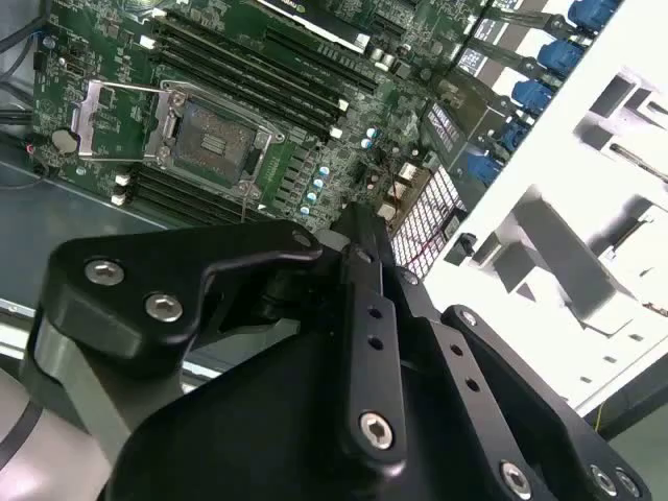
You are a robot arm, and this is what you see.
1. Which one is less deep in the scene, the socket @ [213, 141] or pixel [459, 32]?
pixel [459, 32]
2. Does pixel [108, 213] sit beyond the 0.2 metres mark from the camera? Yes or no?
yes
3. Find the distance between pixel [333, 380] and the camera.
roughly 0.073 metres
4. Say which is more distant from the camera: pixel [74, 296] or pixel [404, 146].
pixel [404, 146]
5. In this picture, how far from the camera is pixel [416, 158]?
roughly 0.335 metres
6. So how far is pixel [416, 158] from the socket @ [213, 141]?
roughly 0.167 metres
